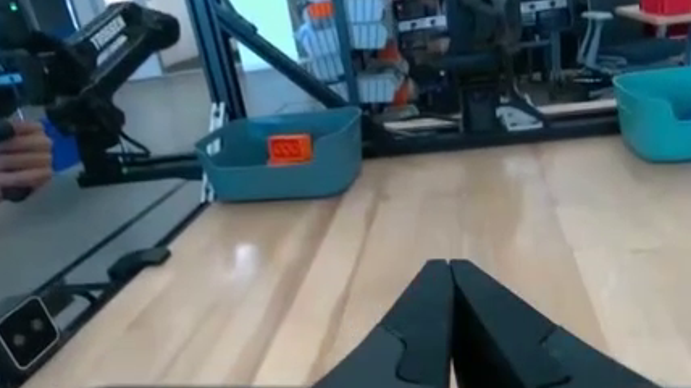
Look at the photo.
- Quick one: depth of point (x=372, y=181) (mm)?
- I'd estimate 653 millimeters.
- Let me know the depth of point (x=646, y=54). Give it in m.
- The depth is 3.06 meters.
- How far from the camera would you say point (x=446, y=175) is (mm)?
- I'd say 626 millimeters.
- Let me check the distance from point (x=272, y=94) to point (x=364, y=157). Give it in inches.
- It's about 6 inches.
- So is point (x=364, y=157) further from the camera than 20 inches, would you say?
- yes
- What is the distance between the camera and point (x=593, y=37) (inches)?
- That's 125 inches.
